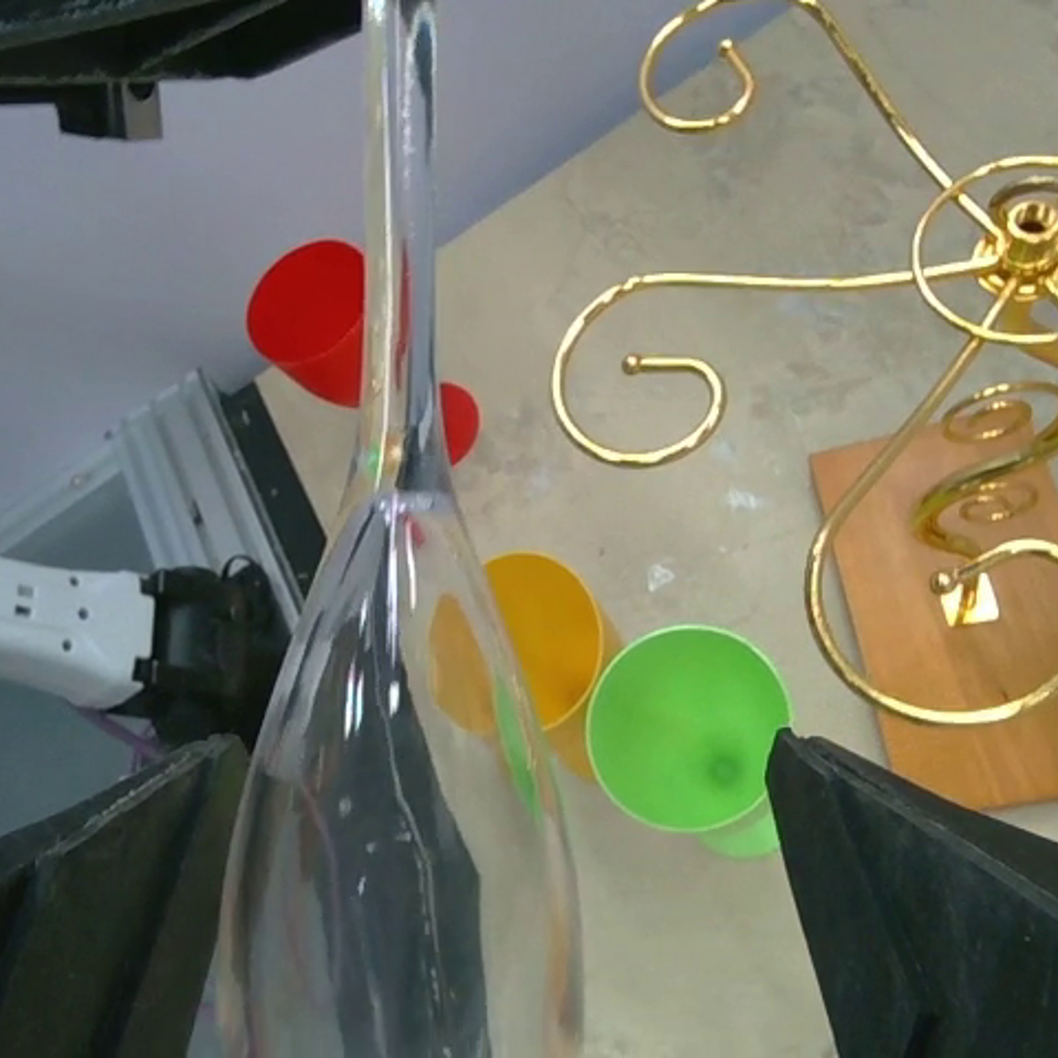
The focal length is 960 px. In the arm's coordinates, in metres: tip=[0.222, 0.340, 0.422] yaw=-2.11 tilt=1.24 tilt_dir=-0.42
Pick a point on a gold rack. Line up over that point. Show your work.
Gold rack: at (1026, 232)
Where the gripper would land: (506, 775)
Error right in the picture ≈ 0.116 m
Error up in the picture ≈ 0.144 m
Picture right, in the arm's axes = (cos(yaw), sin(yaw)) = (cos(-2.11), sin(-2.11)) = (-0.513, -0.858)
Picture up, in the arm's axes = (-sin(yaw), cos(yaw)) = (0.858, -0.513)
Move = error right × picture right + error up × picture up = 0.116 × (-0.513, -0.858) + 0.144 × (0.858, -0.513) = (0.064, -0.173) m
New position = tip + move = (0.222, 0.340) + (0.064, -0.173) = (0.286, 0.167) m
Distance to move = √(0.064² + (-0.173)²) = 0.184 m
Lined up before moving (within 0.02 m)? 0.184 ≥ 0.02, so no
